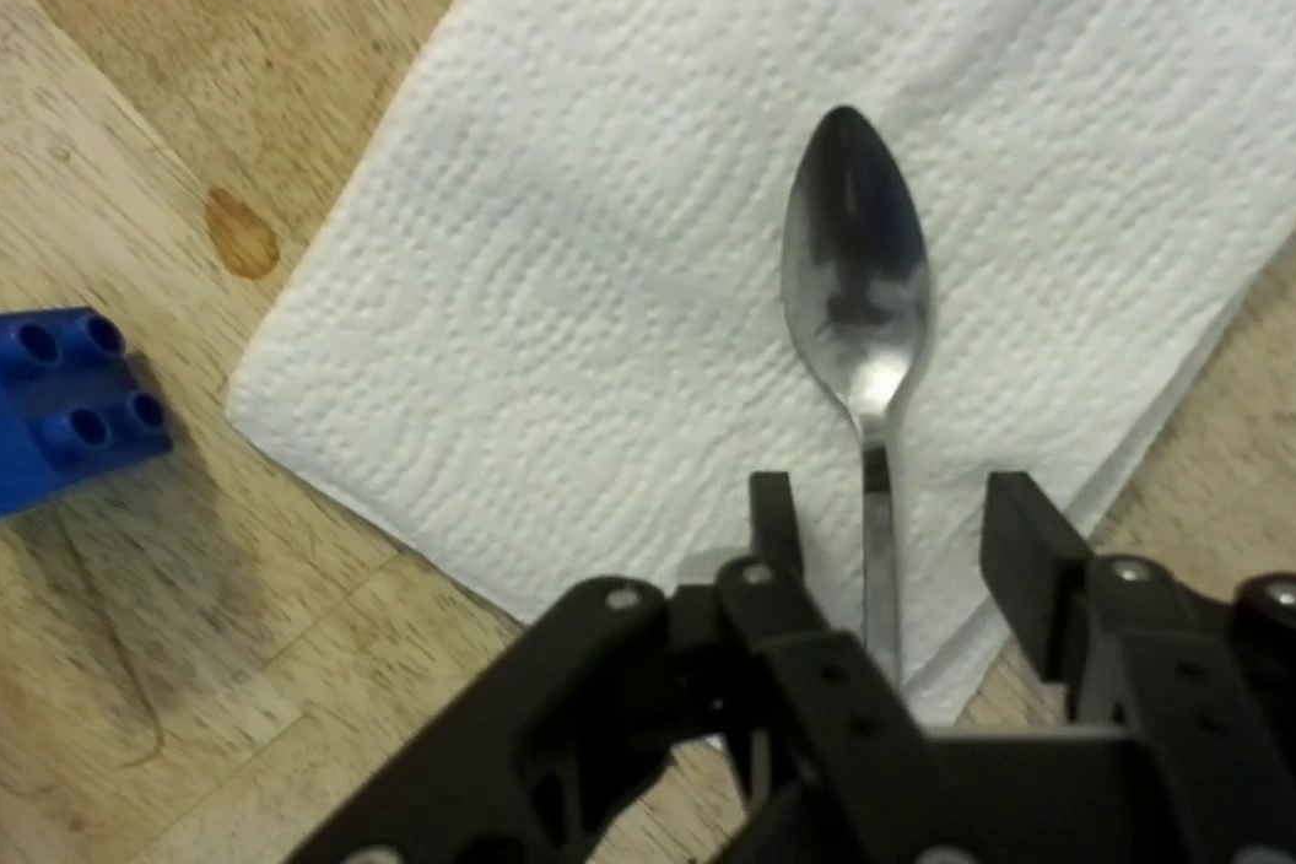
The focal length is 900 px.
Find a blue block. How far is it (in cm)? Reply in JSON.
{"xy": [48, 411], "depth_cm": 15.7}
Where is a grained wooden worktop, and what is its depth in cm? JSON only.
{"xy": [307, 691], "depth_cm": 19.3}
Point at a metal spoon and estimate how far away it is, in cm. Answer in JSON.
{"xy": [857, 275], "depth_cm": 15.8}
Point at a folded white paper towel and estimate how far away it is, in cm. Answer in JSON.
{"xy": [527, 289], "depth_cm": 17.1}
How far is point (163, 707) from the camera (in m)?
0.195
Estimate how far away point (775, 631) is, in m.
0.108
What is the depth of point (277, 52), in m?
0.166
